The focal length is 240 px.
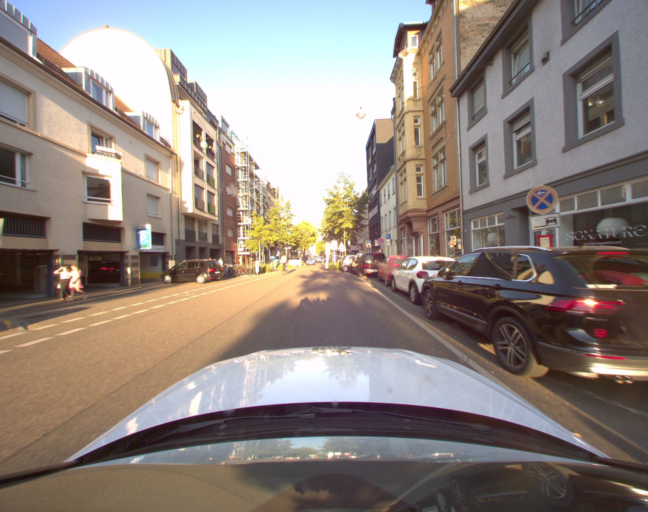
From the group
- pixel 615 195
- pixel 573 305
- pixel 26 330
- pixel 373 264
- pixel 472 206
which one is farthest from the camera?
pixel 373 264

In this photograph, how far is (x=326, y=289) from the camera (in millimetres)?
11098

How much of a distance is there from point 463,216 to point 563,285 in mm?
10967

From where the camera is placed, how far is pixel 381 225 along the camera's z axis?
32.7 metres

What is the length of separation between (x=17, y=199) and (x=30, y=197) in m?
0.49

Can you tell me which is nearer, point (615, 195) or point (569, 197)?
point (615, 195)

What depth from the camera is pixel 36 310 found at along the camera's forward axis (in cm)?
906

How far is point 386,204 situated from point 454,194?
1602cm

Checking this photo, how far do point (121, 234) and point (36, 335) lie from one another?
12.0 meters

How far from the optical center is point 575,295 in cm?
252

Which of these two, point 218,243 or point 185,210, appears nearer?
point 185,210

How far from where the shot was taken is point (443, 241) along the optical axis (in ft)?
48.9

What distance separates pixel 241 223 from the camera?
39932mm

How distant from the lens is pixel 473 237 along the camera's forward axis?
468 inches

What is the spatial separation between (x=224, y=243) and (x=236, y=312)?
25.3 meters

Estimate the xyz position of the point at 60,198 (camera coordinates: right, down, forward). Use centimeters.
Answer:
(-1310, -272, 1186)

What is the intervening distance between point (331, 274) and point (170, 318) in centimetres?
1352

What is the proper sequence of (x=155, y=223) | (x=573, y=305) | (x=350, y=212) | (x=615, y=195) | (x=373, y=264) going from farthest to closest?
(x=350, y=212) > (x=155, y=223) > (x=373, y=264) > (x=615, y=195) > (x=573, y=305)

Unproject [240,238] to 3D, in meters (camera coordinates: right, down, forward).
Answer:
(-12.07, -2.17, 33.40)

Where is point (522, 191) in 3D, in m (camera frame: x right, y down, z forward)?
(6.82, -2.18, 8.50)

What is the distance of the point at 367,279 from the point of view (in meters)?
15.0

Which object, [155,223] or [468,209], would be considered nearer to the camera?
[468,209]

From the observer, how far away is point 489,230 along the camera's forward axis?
39.6 ft
